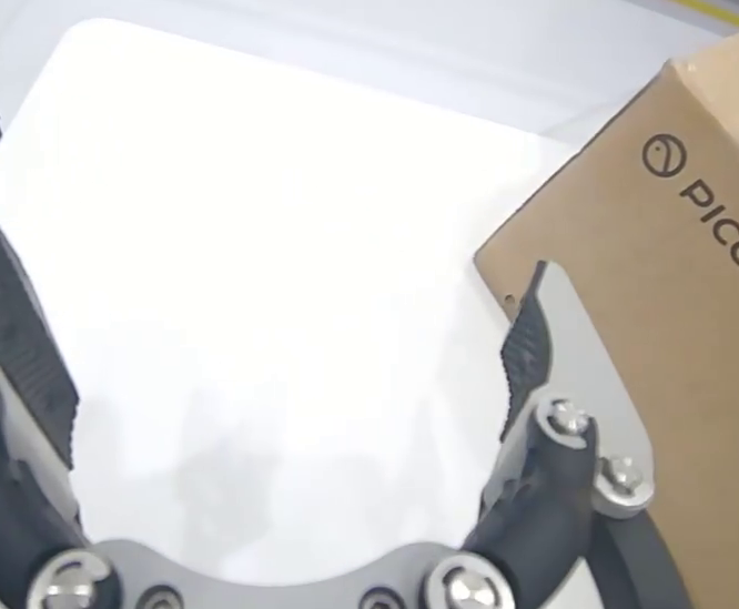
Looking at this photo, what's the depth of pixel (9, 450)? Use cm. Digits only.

7.4

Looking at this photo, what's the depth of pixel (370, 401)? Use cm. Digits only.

29.7

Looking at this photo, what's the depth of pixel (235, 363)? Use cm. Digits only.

27.7

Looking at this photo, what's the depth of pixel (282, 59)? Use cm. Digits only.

129.9

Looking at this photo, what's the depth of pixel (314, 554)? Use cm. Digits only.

25.5

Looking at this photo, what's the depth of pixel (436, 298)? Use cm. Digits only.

33.9

